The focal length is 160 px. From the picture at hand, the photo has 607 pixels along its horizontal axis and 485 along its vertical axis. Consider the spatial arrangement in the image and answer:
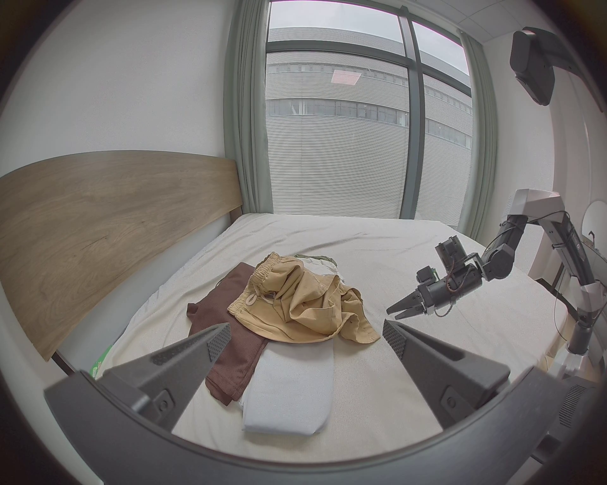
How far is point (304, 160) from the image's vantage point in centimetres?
136.9

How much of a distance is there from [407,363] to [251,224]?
1136mm

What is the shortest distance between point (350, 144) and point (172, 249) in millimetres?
1526

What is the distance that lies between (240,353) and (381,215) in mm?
1647

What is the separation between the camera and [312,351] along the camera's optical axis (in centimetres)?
31.1

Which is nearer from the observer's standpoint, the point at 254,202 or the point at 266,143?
the point at 266,143

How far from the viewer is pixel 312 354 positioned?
303mm

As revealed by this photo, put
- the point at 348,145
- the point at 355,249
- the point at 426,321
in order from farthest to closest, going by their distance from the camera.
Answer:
1. the point at 348,145
2. the point at 355,249
3. the point at 426,321

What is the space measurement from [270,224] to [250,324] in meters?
0.87

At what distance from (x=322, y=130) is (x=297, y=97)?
38.6 cm

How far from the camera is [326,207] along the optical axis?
4.977 ft

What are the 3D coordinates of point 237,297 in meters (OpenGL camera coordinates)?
(-0.164, -0.141, -0.382)

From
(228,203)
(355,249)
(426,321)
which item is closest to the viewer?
(426,321)

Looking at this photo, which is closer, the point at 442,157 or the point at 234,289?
the point at 234,289

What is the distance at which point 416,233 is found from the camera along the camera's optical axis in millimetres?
1023

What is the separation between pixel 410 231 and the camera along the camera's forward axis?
3.515 ft

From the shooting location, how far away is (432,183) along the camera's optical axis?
1.32 meters

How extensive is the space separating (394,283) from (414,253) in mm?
335

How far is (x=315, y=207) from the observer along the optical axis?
59.67 inches

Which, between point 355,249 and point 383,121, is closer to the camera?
point 355,249

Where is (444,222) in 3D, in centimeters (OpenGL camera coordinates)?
(156.2, 21.8, -145.1)

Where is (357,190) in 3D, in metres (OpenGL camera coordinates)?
(0.514, 0.482, -1.462)

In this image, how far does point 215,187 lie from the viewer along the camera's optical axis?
93.2 centimetres
